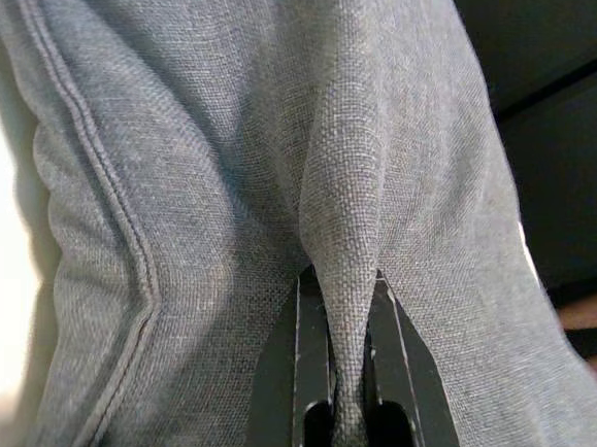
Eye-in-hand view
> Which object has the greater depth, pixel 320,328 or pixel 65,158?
pixel 65,158
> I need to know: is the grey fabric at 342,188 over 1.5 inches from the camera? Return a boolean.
true
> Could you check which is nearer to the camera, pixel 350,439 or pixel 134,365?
pixel 350,439
